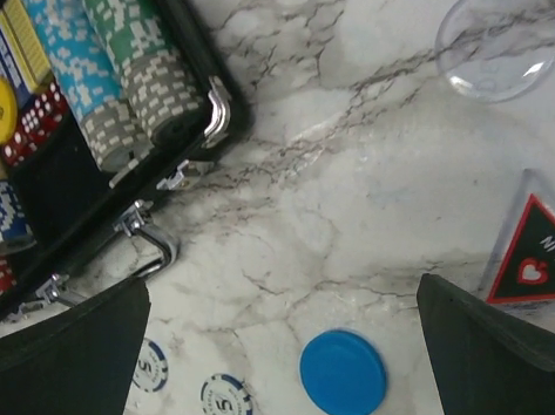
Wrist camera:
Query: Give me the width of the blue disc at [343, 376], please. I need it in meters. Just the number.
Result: 0.049
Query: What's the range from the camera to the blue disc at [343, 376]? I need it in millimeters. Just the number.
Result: 254
